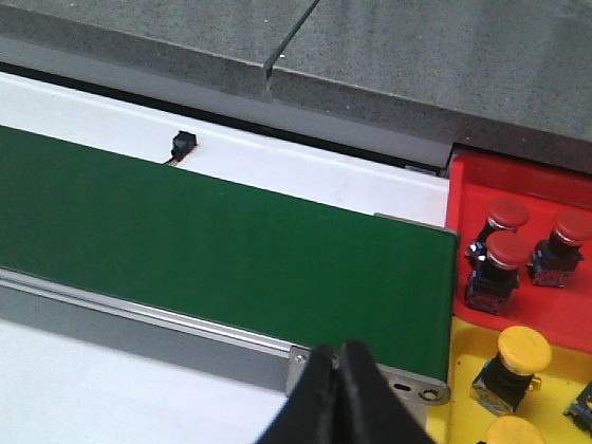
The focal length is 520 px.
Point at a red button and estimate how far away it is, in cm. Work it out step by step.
Position in the image: (509, 211)
Edge pixels: (488, 211), (528, 211)
Span in pixels = 528 - 488 = 40 px
True span ≈ 3.5 cm
Distance from the camera = focal length * true span / span in pixels = 520 * 3.5 / 40 = 45.5 cm
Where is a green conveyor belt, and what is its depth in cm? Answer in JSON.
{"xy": [294, 270], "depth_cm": 40.7}
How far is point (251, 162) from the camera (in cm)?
60.5
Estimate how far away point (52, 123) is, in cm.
61.2
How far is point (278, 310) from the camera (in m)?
0.38
